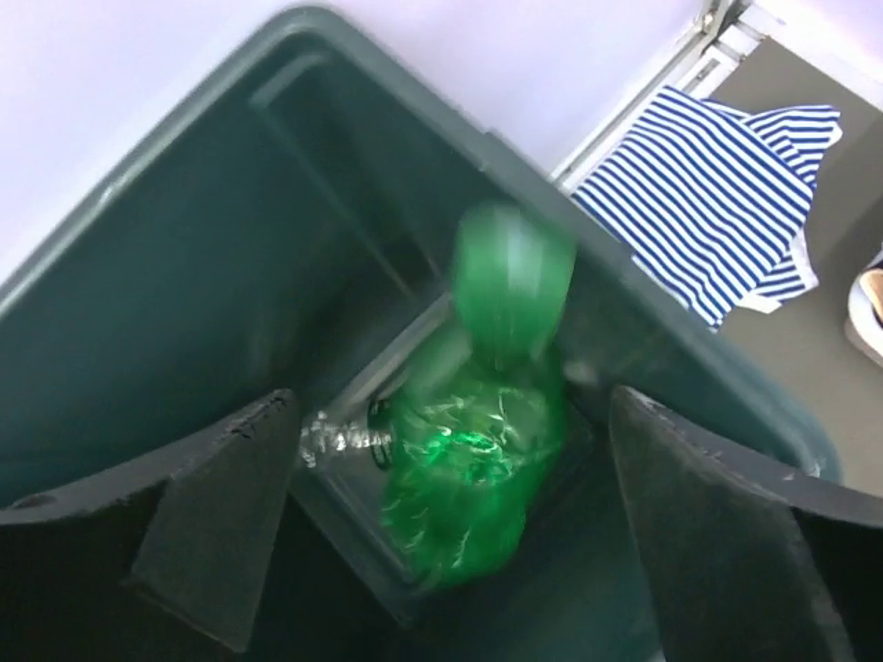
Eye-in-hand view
Estimate the left/right move needed to align the gripper with the bin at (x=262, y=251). Measure in mm.

left by 106

The bin: still ahead of the fingertips after they advance 90 millimeters in the direction they face?

yes

